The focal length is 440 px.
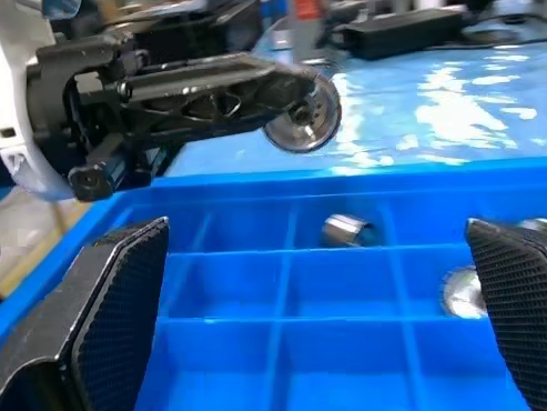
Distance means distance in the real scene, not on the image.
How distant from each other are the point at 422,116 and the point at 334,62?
32.0 centimetres

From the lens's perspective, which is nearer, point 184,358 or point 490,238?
point 490,238

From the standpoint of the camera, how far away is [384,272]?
0.216 meters

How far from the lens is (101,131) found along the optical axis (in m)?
0.165

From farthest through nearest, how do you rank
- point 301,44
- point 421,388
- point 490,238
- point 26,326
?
1. point 301,44
2. point 421,388
3. point 490,238
4. point 26,326

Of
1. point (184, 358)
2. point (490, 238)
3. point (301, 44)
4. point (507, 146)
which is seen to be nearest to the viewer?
point (490, 238)

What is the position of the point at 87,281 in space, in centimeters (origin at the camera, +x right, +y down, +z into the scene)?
(-3.0, 1.2, 6.9)

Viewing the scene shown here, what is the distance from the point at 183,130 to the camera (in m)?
0.164

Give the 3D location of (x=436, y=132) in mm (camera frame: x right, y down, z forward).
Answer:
(163, -73, 434)

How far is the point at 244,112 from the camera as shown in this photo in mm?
165

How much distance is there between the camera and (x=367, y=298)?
0.732 ft

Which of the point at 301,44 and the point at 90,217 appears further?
the point at 301,44

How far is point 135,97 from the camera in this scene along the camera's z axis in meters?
0.157

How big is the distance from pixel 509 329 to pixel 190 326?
145mm

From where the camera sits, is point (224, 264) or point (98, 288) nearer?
point (98, 288)

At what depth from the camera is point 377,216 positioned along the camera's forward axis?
0.256 metres

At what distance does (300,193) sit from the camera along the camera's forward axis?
0.852ft

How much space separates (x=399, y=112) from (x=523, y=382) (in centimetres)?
45.0

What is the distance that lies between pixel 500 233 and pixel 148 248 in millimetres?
73

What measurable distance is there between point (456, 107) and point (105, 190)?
442 mm

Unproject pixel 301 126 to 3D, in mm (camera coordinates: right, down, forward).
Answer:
(11, -33, 181)

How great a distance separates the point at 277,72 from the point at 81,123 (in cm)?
7.6

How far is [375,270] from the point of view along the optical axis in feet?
0.711
